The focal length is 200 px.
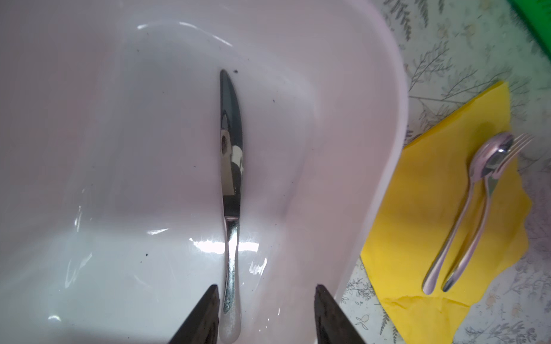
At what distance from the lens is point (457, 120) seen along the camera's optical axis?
0.191 meters

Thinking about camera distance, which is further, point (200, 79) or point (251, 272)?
point (251, 272)

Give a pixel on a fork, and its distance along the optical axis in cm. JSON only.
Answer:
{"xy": [476, 238], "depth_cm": 21.2}

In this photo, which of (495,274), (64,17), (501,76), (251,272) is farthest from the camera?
(495,274)

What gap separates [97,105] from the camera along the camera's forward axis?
11.5 cm

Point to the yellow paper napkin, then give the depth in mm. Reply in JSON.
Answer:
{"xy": [423, 211], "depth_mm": 196}

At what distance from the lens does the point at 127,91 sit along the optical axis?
0.119 metres

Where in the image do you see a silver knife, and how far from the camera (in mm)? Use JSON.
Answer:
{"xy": [232, 167], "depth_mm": 138}

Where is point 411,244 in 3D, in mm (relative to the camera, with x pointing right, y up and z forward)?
(133, -67, 198)

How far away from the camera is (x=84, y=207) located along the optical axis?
0.119 m

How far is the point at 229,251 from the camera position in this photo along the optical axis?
14.8 cm

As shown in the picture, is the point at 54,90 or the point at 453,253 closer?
the point at 54,90

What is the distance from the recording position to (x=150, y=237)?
0.131 m

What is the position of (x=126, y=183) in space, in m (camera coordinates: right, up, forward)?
(-0.096, -0.007, 0.124)

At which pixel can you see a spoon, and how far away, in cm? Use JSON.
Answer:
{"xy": [487, 158], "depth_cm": 19.3}

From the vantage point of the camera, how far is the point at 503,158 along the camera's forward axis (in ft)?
0.621

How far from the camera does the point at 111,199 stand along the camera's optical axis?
12.2 centimetres

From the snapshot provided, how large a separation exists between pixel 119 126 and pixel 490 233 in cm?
35.8

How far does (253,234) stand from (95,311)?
0.385ft

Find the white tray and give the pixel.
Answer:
(361,87)

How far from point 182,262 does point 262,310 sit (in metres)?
0.079
